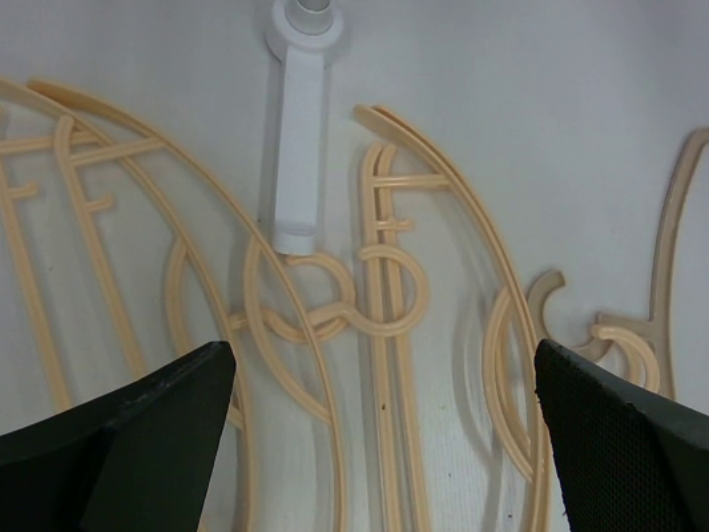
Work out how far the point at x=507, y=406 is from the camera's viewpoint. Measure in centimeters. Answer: 37.0cm
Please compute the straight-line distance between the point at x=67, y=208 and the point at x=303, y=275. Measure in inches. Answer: 6.3in
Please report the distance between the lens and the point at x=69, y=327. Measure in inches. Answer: 13.0in
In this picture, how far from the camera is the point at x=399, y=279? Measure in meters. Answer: 0.369m
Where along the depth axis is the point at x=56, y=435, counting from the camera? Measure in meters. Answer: 0.082m
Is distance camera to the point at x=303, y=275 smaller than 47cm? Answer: yep
